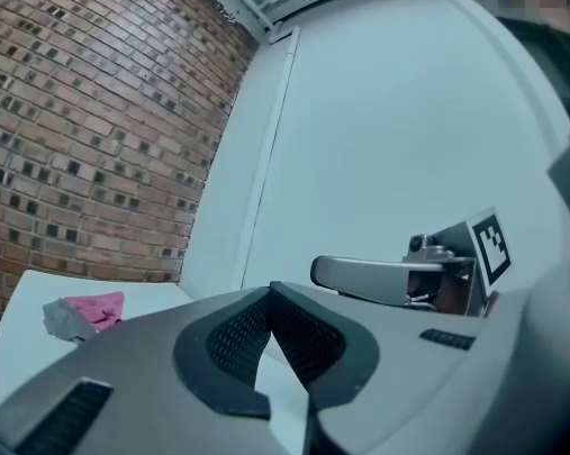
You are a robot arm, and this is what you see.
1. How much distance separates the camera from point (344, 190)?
445 mm.
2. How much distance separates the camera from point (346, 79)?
486 mm.
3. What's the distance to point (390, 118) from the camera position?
399 mm.
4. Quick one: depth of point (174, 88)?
536 mm.
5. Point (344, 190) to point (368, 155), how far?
121 mm.
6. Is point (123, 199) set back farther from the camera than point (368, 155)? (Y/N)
Y.
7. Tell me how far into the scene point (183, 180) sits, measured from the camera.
698 mm.
